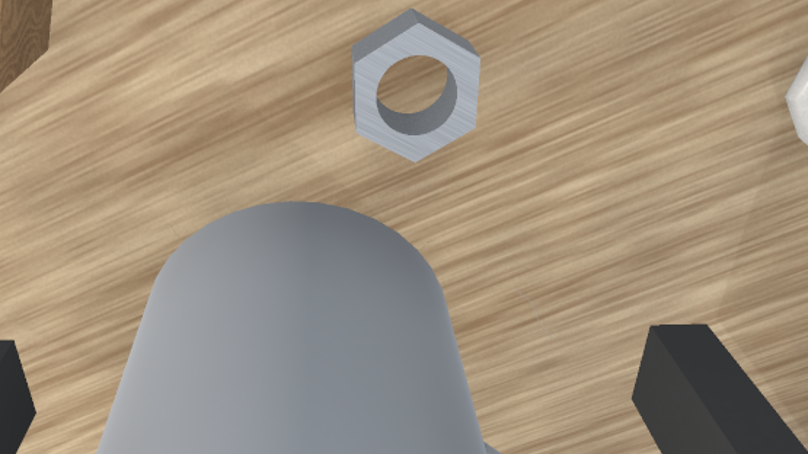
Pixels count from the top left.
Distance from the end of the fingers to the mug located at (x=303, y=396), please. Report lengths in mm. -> 12 millimetres.
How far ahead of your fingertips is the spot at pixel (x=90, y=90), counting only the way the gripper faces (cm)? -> 6.0 centimetres.
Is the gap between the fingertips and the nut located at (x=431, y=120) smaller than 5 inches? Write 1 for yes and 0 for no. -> 1
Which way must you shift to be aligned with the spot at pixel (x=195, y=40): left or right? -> Left.
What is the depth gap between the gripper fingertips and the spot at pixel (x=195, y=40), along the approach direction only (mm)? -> 60 millimetres.
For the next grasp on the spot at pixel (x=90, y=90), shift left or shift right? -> Left.
